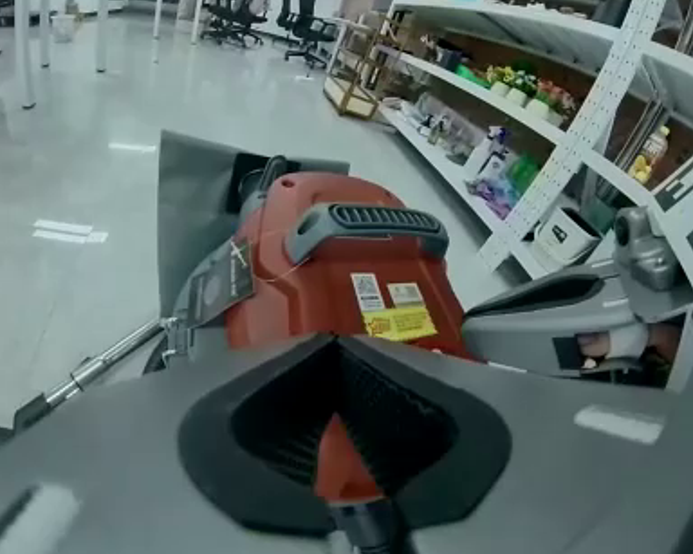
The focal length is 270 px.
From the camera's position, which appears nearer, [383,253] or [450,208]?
[383,253]

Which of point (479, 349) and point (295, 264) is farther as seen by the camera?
point (295, 264)

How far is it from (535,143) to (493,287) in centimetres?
105.6

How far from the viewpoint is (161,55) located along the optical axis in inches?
63.24

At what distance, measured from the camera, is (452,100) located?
6.072 feet

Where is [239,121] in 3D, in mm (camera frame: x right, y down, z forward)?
(-582, -808, 1223)

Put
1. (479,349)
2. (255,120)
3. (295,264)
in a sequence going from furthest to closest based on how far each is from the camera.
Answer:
(255,120) → (295,264) → (479,349)

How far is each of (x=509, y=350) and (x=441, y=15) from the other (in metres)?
2.33

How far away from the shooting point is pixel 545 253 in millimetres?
879

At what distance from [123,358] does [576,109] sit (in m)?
2.13

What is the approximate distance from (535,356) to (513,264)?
1288mm

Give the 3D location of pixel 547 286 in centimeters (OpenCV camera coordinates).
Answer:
(12.0, 1.1, 14.8)

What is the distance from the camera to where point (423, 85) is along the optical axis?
189.8cm

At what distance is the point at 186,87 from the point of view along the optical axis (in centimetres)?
130.7

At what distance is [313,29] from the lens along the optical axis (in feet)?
8.91

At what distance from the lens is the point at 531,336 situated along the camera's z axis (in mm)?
126

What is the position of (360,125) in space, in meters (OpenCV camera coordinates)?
(0.113, -1.124, 1.818)

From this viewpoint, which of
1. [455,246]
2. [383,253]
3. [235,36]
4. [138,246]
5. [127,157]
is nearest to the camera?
[383,253]

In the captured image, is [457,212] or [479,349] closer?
[479,349]

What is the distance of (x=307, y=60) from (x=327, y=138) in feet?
9.24

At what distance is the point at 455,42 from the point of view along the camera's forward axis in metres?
1.65

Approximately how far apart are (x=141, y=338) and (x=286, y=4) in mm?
5785

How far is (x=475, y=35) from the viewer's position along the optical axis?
1466 millimetres
